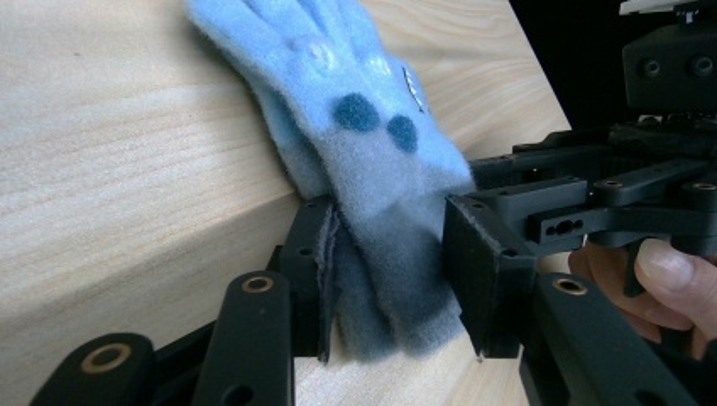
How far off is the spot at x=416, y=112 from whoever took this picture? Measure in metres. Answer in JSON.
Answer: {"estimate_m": 0.13}
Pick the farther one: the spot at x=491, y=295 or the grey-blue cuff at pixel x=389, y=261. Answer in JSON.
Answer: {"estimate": "grey-blue cuff at pixel x=389, y=261"}
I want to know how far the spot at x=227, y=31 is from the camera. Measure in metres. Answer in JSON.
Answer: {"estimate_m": 0.10}
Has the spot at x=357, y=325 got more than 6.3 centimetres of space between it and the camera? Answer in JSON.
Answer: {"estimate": true}
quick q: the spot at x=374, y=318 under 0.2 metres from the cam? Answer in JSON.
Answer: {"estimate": true}
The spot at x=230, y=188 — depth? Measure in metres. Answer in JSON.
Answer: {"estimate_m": 0.10}
